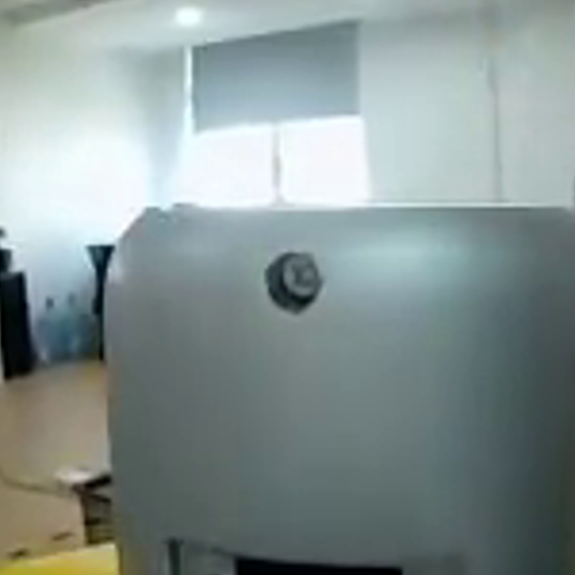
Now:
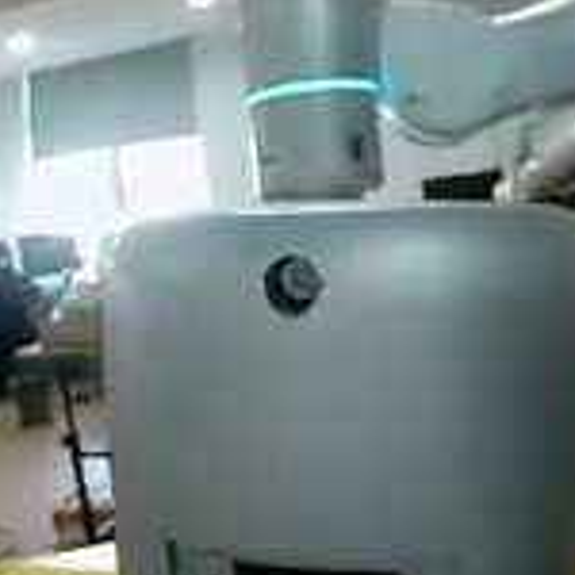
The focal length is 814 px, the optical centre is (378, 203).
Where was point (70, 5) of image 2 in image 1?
out of view
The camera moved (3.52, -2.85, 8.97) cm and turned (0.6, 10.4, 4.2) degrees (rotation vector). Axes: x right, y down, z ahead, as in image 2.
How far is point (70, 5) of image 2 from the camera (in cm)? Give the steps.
In image 1: out of view, so can't triangulate
Depth ≈ 452.2 cm
